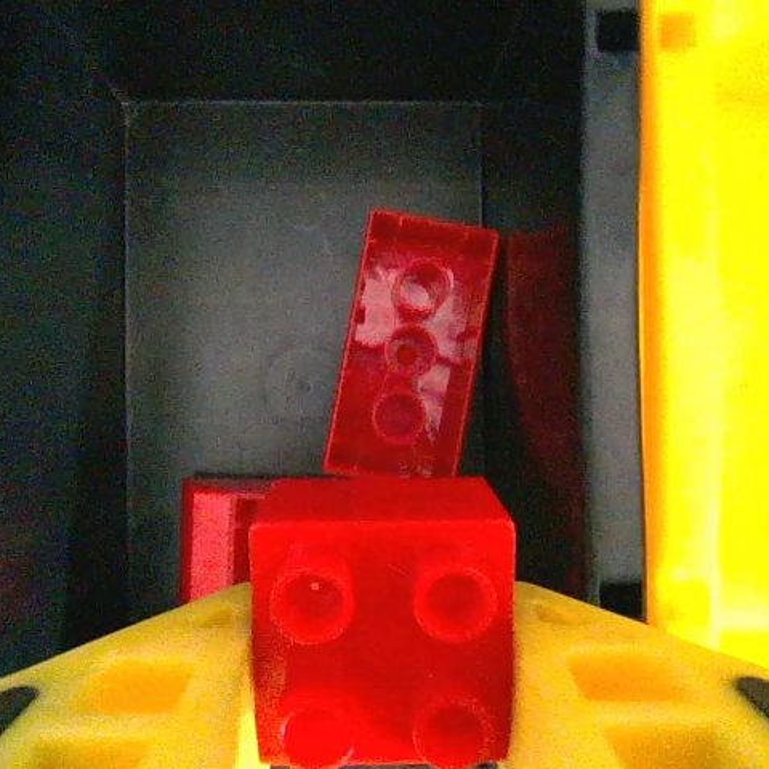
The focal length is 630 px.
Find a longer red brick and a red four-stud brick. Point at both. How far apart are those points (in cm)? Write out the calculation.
Longer red brick: pixel (410, 345), depth ≈ 14.7 cm
Red four-stud brick: pixel (382, 640), depth ≈ 7.7 cm
Gap in the image plane ≈ 4.1 cm
Depth gap = 14.7 - 7.7 = 7.0 cm
Straight-line distance = √(gap in the image plane² + depth gap²) = √(4.1² + 7.0²) = 8.1 cm
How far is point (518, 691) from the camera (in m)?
0.077
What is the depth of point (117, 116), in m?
0.164
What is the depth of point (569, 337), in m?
0.103
